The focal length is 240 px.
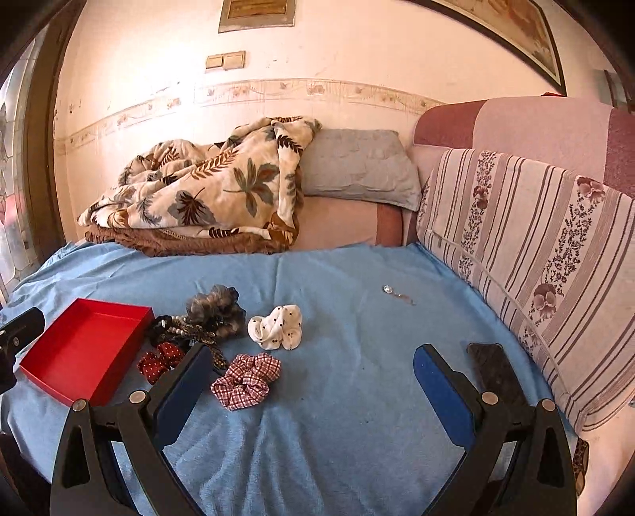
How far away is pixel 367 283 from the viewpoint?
538 mm

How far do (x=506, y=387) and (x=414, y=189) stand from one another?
598 millimetres

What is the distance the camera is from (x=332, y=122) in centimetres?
83.1

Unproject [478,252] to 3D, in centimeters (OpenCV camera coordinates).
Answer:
(36.6, -4.7, 45.1)

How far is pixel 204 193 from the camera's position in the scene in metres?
0.587

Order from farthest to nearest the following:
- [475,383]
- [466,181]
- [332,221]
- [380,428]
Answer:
1. [332,221]
2. [466,181]
3. [475,383]
4. [380,428]

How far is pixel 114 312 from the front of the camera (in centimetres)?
36.8

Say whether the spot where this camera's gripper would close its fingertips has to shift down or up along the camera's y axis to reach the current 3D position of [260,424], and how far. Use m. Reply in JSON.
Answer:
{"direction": "down", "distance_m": 0.140}

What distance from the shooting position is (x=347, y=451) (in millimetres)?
212

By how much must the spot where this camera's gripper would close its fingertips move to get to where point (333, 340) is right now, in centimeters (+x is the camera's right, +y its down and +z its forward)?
(3.1, 7.1, 25.2)

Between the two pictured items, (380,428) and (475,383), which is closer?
(380,428)

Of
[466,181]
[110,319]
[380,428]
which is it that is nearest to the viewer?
[380,428]

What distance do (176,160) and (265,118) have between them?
0.355m

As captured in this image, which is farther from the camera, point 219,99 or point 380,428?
point 219,99

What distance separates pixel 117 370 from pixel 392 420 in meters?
0.385

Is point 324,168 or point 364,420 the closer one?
point 364,420

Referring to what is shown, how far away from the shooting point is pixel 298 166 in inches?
23.78

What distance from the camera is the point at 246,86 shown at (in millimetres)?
730

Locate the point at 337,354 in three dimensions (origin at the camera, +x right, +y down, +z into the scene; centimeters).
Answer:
(3.6, 12.3, 35.4)

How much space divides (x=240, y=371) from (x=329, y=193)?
0.543m

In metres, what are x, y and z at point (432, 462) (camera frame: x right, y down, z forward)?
(0.133, 0.211, 0.185)

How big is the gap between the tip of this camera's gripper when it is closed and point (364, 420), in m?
0.193

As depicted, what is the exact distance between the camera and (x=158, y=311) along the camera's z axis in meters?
0.414

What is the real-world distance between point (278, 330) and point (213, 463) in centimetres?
20.1

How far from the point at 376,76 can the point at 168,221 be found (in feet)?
3.163

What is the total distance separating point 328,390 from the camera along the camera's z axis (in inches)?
11.56

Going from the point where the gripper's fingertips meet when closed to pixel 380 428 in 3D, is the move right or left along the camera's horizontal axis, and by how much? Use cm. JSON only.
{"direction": "right", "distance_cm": 7.8}
